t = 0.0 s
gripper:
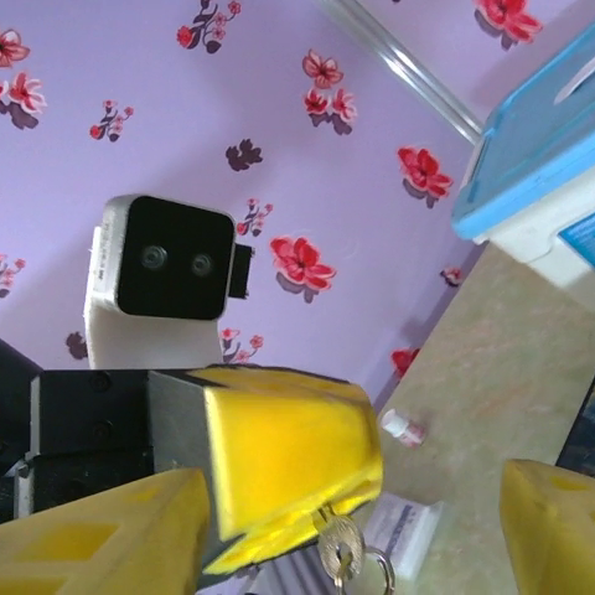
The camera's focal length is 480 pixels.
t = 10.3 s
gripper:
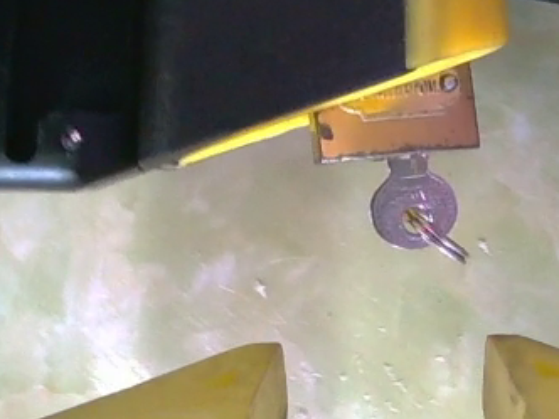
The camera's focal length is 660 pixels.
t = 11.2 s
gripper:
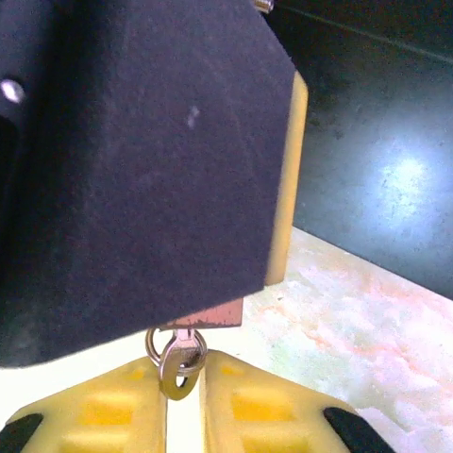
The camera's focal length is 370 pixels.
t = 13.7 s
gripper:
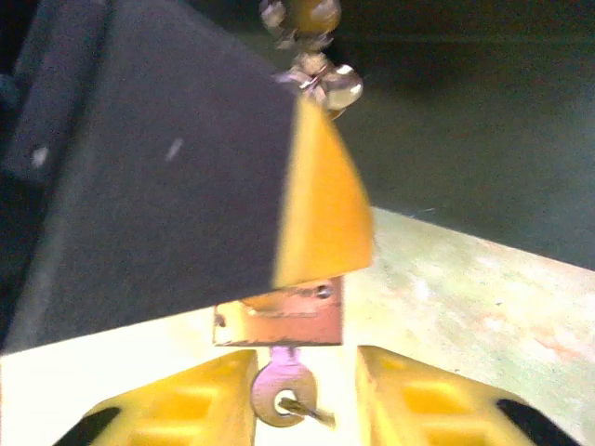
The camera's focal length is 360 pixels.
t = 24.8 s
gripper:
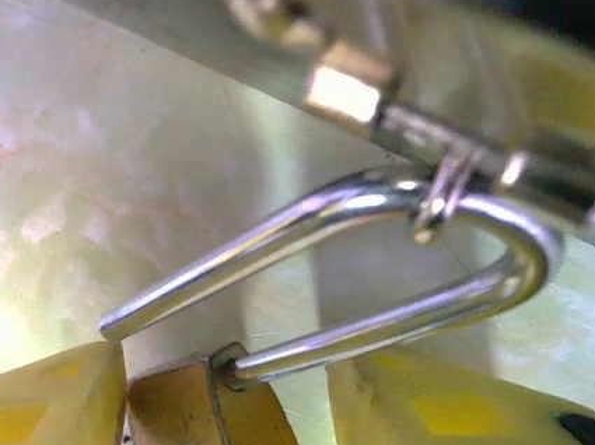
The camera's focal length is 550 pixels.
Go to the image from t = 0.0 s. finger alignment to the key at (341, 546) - left: 0.2 cm, then down: 2.9 cm
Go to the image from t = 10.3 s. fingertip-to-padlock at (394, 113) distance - 4.3 cm
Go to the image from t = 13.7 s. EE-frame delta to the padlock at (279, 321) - left: 0.6 cm, then up: 1.9 cm, then back: 0.6 cm
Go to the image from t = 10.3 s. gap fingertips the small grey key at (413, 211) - 3.3 cm
